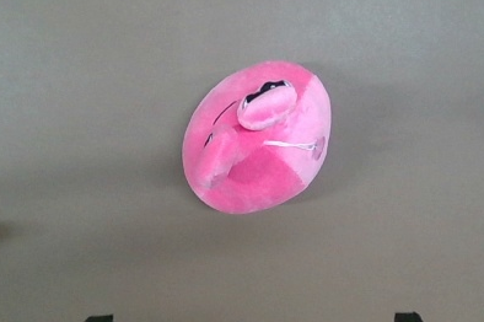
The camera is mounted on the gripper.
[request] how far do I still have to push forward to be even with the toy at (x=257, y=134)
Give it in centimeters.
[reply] About 29.7 centimeters
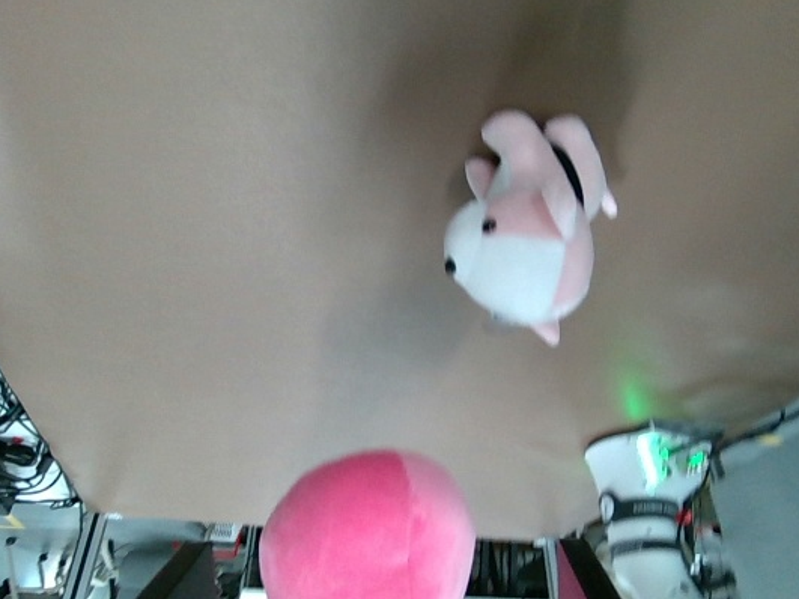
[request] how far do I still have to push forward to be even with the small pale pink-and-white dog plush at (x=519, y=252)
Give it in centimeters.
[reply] About 26.3 centimeters
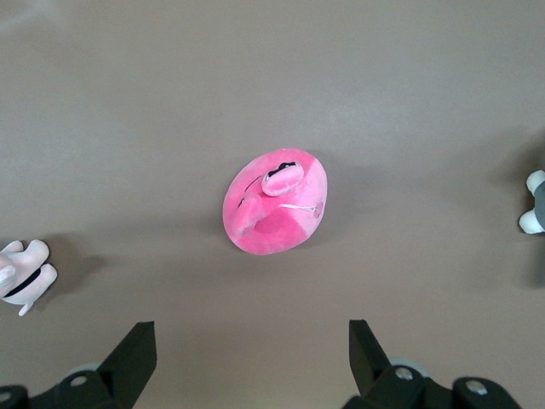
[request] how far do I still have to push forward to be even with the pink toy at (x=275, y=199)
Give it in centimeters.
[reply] About 29.1 centimeters
